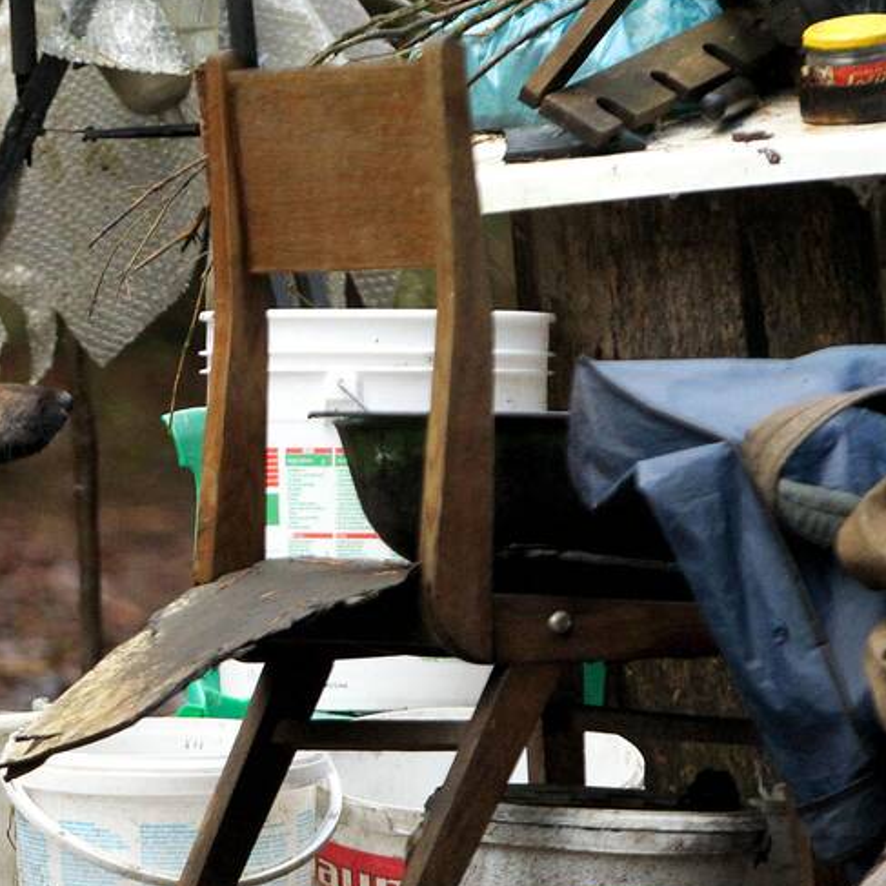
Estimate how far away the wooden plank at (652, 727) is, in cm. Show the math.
Opposite edges: (573, 720), (755, 734)
Physical size ≈ 28.0 cm
Apparent size = √((755 − 573)² + (734 − 720)²) = 183 px
Focal length ≈ 4470 px
Distance = focal length × physical size / apparent size = 4470 × 28.0 / 183 = 683.9 cm
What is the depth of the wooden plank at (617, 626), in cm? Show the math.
Opposite edges: (492, 628), (706, 628)
Physical size ≈ 29.9 cm
Apparent size = 706 − 492 = 214 px
Distance = focal length × physical size / apparent size = 4470 × 29.9 / 214 = 624.5 cm
